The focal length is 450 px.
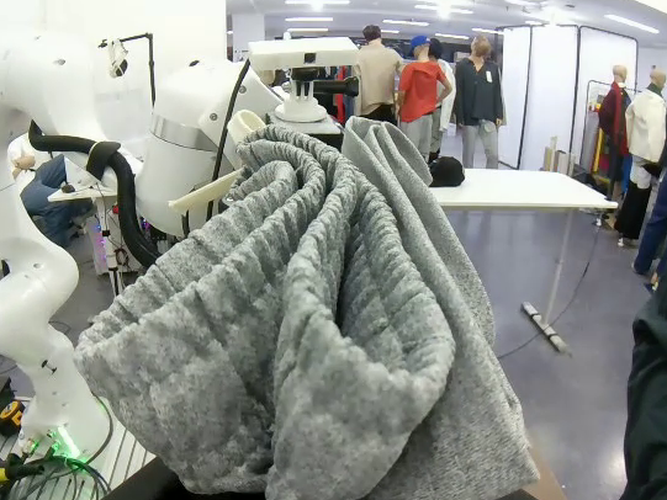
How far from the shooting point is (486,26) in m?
5.640

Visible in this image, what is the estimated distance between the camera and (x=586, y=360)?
209.0 centimetres

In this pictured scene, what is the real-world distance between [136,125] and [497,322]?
7.822ft

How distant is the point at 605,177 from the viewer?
379.7cm

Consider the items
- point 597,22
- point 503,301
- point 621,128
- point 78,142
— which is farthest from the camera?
point 597,22

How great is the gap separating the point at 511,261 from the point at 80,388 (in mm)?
3076

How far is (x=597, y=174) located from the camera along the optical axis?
3.925 m

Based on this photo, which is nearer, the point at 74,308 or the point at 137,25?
the point at 74,308

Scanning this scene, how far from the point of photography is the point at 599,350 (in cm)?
215.0

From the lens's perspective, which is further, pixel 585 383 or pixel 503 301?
pixel 503 301

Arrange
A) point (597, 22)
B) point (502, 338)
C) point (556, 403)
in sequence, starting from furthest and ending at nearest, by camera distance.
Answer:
1. point (597, 22)
2. point (502, 338)
3. point (556, 403)

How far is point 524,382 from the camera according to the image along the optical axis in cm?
198.1

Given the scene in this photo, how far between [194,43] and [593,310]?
374.4cm

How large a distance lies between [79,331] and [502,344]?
7.835ft

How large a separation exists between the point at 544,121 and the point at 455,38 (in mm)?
1742

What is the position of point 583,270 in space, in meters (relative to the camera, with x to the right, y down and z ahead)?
(1.888, 0.140, 3.023)

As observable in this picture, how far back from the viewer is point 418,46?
11.842ft

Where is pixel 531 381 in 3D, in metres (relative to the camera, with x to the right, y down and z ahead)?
(0.973, 0.633, 1.981)

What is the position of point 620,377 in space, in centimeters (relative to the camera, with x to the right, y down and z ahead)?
(150.0, 64.8, 193.3)

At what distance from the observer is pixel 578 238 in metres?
3.558

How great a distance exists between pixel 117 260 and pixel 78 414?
1899 millimetres

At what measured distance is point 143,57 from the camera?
219.5 cm

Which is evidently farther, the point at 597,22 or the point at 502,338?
the point at 597,22
